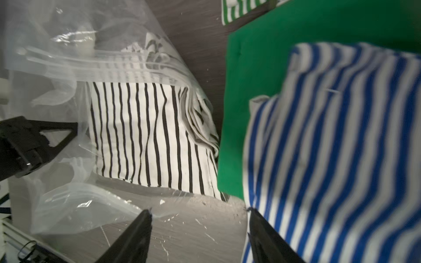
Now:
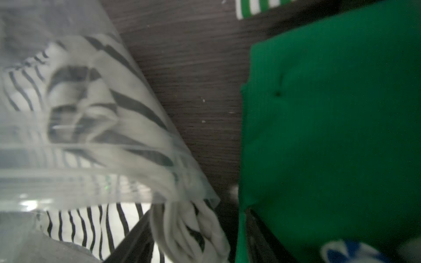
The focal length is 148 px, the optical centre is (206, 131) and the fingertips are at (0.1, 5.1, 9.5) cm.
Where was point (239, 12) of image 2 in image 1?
[223, 22]
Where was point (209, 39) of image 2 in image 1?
[210, 37]
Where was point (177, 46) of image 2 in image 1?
[194, 42]
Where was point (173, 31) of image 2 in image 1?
[192, 34]
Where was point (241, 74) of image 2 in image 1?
[225, 52]
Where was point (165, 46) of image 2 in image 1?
[188, 42]
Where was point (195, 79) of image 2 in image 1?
[202, 58]
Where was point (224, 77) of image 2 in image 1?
[217, 55]
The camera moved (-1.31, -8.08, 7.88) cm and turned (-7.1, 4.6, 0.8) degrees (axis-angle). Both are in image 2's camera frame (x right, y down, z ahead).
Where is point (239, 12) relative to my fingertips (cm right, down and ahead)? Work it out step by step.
Same point in image 1: (223, 22)
Lens distortion: small
Corrected for the turn = (223, 22) rotated by (7.1, -4.6, -0.8) degrees = (210, -9)
Parallax in x = 210 - 239 = -29 px
Pixels from centre = 210 - 206 = 4 px
Depth = (focal length · move right - pixels from centre · move ahead) / parallax = (148 · (-1.31) - 4 · 7.88) / (-29) = (-193.88 - 31.52) / (-29) = -225.4 / (-29) = 7.8 cm
Right of the camera ≈ 1.8 cm
Down from the camera ≈ -5.9 cm
Offset = (right, down, depth) - fingertips = (1.8, -5.9, 7.8) - (0.1, 5.1, 9.5) = (1.7, -11.0, -1.7) cm
If I closed now, would that point be between the fingertips? no
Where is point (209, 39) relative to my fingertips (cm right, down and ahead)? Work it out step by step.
Same point in image 1: (210, 37)
Lens distortion: small, but non-square pixels can throw off triangulation
Depth ≈ 9.7 cm
Right of the camera ≈ 0.2 cm
Down from the camera ≈ -5.7 cm
Offset = (right, down, depth) - fingertips = (0.2, -5.7, 9.7) - (0.1, 5.1, 9.5) = (0.1, -10.8, 0.2) cm
If I closed now, would that point be between the fingertips? no
